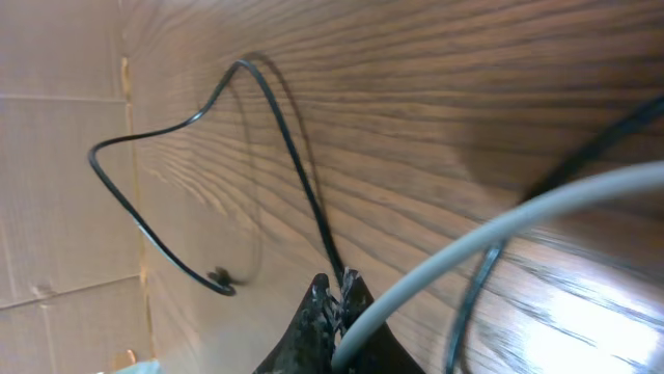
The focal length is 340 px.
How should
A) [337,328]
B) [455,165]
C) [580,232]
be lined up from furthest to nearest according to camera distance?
[455,165] → [580,232] → [337,328]

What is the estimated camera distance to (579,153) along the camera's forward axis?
3.70 inches

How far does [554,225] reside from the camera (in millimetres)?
101

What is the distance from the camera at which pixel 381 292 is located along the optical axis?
0.534 ft

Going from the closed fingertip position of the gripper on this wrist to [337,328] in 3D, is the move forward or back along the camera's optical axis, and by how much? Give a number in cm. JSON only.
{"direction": "back", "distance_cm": 2.8}

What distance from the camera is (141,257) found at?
742mm

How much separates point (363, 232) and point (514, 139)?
0.083 meters

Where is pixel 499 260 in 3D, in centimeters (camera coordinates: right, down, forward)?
(5.9, 2.6, 11.5)

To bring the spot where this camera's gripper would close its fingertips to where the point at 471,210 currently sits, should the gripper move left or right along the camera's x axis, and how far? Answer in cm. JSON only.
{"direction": "right", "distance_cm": 5.2}

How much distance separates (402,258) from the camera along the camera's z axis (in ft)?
0.493

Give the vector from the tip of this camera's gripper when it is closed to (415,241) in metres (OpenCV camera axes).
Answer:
(0.037, -0.011, 0.048)

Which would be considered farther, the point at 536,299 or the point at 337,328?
the point at 536,299

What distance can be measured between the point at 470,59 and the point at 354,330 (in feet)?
0.323

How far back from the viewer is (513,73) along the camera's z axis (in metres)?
0.106

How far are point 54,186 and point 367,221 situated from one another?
0.714 meters

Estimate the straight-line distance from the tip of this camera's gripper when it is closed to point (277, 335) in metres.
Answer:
0.185

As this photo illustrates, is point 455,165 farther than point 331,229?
No

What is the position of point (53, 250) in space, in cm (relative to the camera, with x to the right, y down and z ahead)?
(-53.2, 12.6, 64.4)

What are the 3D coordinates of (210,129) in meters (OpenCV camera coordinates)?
(-0.115, -0.054, 0.324)

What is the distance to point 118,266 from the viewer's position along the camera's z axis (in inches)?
28.25

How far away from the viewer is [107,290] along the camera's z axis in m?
0.710

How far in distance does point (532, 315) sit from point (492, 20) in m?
0.097

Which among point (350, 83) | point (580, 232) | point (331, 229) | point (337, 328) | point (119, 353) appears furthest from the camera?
point (119, 353)

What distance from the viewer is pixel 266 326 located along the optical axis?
0.272 metres

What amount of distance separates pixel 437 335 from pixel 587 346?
0.178ft

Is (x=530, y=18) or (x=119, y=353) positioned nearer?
(x=530, y=18)

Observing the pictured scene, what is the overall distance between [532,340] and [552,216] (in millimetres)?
42
